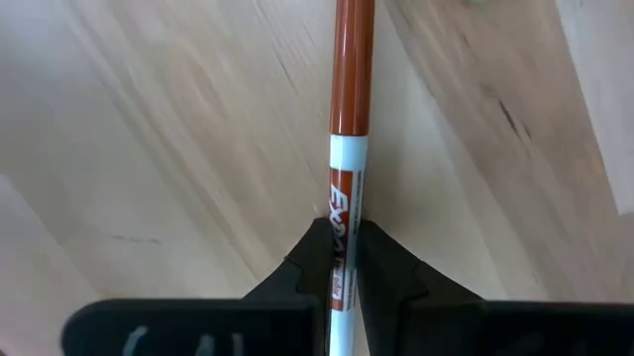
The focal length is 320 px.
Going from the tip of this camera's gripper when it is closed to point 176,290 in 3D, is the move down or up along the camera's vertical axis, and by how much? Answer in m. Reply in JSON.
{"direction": "down", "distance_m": 0.019}

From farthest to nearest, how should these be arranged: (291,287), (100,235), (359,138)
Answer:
(100,235) → (359,138) → (291,287)

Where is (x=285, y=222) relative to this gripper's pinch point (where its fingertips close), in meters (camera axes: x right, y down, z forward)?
(-0.021, -0.006, -0.006)

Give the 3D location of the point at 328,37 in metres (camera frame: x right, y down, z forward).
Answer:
(0.003, -0.041, 0.092)

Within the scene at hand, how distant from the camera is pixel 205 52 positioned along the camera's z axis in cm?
9.4

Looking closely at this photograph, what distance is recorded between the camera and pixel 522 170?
98 millimetres

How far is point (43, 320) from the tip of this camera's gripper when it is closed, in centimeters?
11.3

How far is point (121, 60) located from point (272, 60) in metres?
0.046

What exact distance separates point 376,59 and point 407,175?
0.117ft

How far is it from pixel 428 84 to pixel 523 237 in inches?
2.28

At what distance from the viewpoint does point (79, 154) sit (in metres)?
0.101

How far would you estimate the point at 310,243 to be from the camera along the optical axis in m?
0.084

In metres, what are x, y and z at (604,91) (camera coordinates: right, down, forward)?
(0.083, -0.026, 0.092)

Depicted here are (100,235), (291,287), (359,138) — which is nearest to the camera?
(291,287)

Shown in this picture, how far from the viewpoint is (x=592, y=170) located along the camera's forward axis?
0.319 ft

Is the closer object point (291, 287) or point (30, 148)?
point (291, 287)

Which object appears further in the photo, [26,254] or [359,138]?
[26,254]

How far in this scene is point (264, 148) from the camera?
3.90 inches

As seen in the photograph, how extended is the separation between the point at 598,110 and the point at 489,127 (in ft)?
0.104

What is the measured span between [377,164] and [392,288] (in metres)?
0.043

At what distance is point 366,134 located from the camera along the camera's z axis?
87 mm

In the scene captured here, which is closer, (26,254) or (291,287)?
(291,287)

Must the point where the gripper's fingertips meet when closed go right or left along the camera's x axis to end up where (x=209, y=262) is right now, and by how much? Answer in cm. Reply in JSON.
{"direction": "left", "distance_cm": 4.7}

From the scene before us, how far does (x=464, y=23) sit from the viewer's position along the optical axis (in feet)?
0.295

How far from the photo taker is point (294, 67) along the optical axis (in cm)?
9.4

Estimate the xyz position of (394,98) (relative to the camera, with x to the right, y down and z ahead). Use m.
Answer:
(0.022, -0.024, 0.095)
